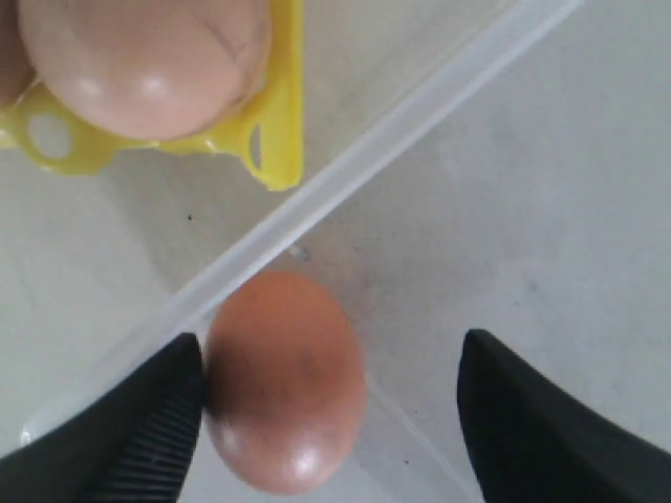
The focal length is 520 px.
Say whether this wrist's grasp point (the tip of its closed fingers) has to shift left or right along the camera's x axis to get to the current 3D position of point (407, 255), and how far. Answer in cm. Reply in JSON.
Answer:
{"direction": "right", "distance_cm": 2.2}

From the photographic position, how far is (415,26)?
137 millimetres

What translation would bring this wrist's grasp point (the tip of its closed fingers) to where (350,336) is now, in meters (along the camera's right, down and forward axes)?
(0.005, -0.004, 0.013)

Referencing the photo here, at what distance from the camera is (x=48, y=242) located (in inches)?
6.41

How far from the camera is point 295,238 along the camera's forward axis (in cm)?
15.5

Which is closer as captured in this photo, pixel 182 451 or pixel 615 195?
pixel 182 451

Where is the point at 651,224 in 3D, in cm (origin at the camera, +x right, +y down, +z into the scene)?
(8.9, -0.1, 14.6)

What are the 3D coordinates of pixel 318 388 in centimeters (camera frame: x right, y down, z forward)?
(-0.4, 3.6, 11.8)

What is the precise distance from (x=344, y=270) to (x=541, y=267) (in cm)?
5.8

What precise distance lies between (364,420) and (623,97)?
123mm

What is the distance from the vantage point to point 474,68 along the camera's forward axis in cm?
13.9

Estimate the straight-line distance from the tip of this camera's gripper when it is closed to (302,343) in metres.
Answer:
0.009

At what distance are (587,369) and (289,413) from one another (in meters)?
0.098

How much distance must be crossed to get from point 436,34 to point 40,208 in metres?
0.127

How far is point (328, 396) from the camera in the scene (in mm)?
119

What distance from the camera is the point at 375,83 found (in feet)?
0.464

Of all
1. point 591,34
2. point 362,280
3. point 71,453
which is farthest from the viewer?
point 362,280

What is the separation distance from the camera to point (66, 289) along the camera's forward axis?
0.167 meters

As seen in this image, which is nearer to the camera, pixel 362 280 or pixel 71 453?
pixel 71 453

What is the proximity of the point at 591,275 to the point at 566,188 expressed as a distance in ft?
0.090

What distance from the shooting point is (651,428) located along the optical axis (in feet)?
0.536

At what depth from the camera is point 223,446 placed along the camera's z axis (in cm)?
11.7

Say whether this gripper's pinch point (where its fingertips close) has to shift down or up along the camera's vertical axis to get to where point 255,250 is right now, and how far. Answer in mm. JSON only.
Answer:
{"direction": "up", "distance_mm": 25}

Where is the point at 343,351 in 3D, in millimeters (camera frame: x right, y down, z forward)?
(2, 30, 126)

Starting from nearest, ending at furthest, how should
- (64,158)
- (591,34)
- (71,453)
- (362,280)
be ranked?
(71,453), (64,158), (591,34), (362,280)

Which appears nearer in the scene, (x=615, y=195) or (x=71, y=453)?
(x=71, y=453)

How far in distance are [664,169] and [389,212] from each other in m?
0.075
